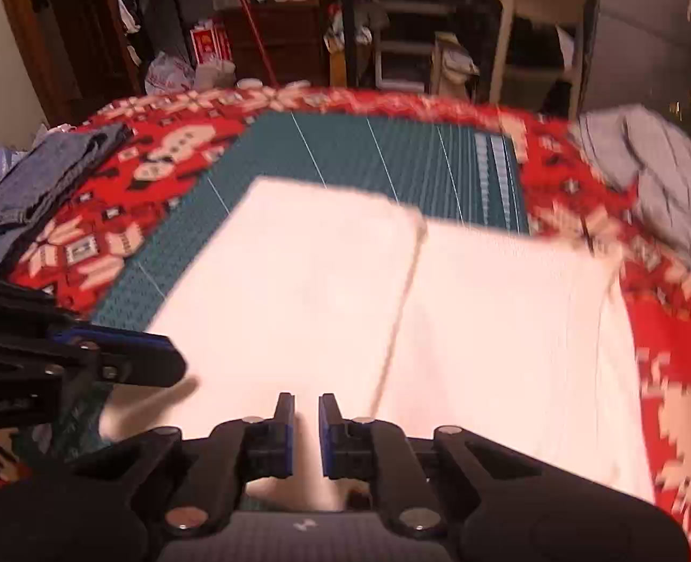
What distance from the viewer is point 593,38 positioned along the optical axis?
1.027 m

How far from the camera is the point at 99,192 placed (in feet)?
1.170

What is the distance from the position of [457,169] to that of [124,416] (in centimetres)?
32.8

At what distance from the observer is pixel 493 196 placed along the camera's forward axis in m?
0.319

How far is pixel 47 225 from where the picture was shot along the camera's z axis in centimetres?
32.5

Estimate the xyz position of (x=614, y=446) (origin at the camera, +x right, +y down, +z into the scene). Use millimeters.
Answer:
(143, 81, 159)

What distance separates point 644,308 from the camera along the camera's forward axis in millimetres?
232

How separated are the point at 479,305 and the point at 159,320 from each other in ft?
0.598

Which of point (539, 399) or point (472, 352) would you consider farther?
point (472, 352)

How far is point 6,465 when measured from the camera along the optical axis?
16.1cm

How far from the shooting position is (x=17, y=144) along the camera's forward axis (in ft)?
3.816

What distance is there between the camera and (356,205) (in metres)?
0.256

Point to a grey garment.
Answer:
(667, 189)

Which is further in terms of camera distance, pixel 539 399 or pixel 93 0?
pixel 93 0

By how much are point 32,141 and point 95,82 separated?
1127 mm

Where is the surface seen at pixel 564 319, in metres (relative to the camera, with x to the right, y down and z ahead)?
(0.130, 0.020, 0.207)

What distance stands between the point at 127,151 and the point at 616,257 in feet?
1.676

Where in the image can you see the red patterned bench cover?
(683, 382)

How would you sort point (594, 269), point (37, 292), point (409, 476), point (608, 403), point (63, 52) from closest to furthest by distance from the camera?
1. point (409, 476)
2. point (37, 292)
3. point (608, 403)
4. point (594, 269)
5. point (63, 52)
